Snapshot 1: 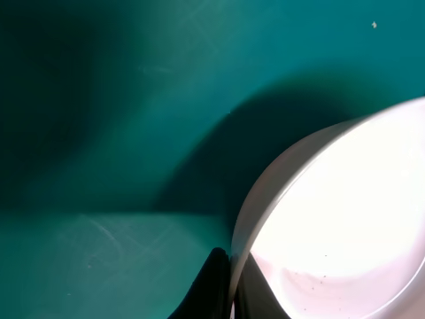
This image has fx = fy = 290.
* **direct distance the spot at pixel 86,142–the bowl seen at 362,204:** 10.4cm.
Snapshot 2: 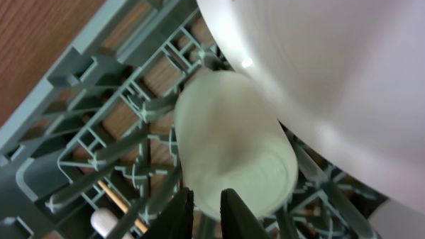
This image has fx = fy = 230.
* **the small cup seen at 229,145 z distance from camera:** 11.9cm.
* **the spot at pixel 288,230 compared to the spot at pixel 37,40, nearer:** The spot at pixel 288,230.
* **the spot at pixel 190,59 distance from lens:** 22.2cm.
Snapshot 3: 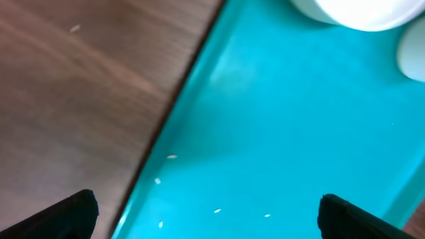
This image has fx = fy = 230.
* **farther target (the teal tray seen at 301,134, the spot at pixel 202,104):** The teal tray seen at 301,134.
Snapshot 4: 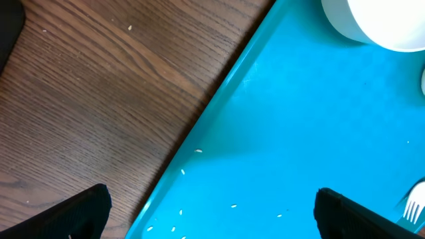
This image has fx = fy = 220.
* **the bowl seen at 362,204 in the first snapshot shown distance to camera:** 11.2cm.
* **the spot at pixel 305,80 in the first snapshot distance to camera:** 10.5cm.
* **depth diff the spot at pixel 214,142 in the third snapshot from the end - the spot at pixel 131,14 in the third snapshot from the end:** -2.4cm.
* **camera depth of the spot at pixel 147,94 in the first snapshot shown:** 8.9cm.
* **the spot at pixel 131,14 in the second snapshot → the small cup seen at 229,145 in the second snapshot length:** 10.4cm.
